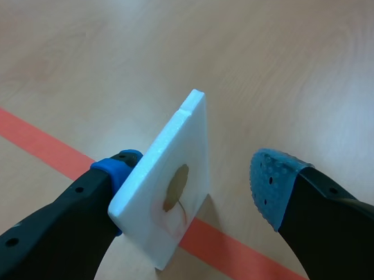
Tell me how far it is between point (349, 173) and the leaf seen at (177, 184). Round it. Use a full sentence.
The vector from point (349, 173) to the leaf seen at (177, 184) has a length of 0.12 meters.

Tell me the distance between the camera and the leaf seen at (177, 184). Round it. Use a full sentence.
The distance between the lens and the leaf seen at (177, 184) is 0.11 meters.

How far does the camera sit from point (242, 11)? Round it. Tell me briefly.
Looking through the camera, point (242, 11) is about 0.28 meters away.

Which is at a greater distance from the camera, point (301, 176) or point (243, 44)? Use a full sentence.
Comparing point (301, 176) with point (243, 44), the object at greater depth is point (243, 44).

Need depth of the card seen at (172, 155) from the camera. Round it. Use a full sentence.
From where the picture was taken, the card seen at (172, 155) is about 0.10 meters away.

